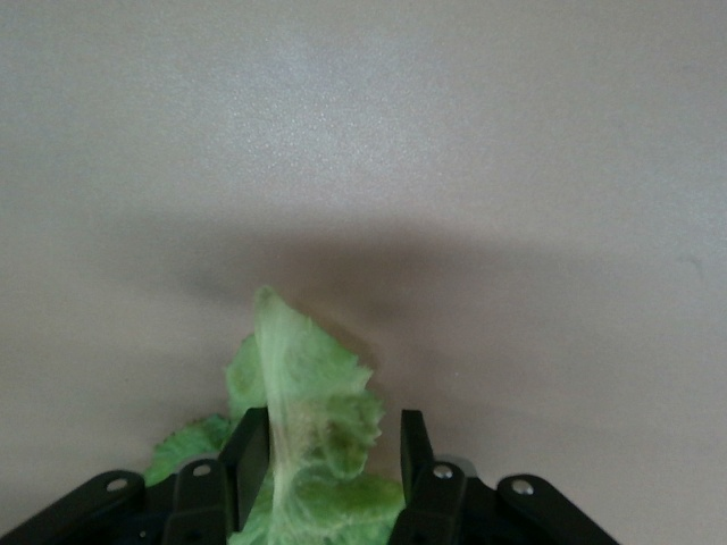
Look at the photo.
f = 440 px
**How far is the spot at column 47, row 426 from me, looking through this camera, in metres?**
0.178

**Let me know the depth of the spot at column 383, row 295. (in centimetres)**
17.1

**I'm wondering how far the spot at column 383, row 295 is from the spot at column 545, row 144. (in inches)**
3.3

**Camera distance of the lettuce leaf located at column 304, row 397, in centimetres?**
14.7

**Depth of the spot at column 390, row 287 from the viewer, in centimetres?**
17.0

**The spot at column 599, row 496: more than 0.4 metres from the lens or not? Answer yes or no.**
No.

